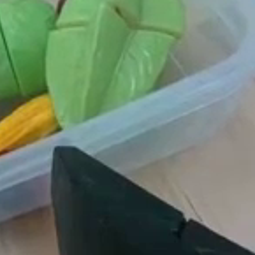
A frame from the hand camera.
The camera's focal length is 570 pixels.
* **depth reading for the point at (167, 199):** 22 cm
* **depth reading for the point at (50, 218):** 23 cm
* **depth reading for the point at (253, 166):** 23 cm
